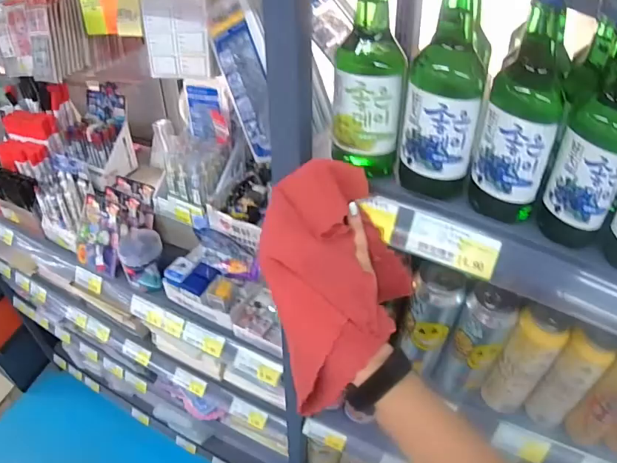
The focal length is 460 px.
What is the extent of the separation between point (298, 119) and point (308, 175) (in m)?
0.052

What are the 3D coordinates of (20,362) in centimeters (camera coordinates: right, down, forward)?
(-119.9, 51.7, 156.6)

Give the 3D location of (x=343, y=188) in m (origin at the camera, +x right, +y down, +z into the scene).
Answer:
(0.031, -0.038, 0.408)

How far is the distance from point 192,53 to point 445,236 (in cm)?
38.0

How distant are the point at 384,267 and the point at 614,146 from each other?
243 millimetres

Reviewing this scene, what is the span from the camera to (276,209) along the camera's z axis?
411mm

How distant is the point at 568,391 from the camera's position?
0.465 m

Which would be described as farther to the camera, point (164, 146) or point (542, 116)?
point (164, 146)

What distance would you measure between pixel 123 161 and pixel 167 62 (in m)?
0.423

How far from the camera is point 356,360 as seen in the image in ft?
1.260

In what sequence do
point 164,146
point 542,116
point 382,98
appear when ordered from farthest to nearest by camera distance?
point 164,146
point 382,98
point 542,116

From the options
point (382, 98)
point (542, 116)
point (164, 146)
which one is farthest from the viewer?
point (164, 146)

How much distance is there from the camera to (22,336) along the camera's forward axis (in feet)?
5.063

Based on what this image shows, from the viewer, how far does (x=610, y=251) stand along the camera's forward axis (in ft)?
1.157

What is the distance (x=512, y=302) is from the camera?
465 millimetres

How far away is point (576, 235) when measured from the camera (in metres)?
0.368

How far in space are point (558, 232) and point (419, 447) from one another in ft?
0.765

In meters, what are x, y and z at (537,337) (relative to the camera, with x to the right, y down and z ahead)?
(0.255, 0.109, 0.449)

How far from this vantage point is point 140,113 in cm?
118.6

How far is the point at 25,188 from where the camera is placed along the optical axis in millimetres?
861

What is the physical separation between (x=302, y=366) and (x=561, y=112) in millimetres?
325
